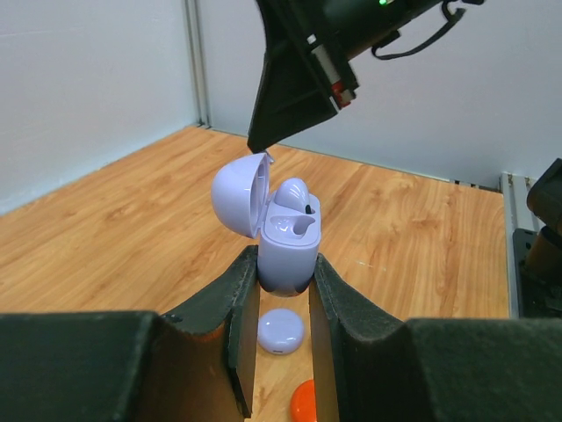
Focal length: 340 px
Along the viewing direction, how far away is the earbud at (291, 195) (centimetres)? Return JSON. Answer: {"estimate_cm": 12.7}
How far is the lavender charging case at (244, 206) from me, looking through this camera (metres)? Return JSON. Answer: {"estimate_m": 0.105}
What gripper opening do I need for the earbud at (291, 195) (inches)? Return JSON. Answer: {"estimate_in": 0.5}
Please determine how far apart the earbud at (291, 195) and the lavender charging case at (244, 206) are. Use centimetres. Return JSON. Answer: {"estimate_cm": 2.7}
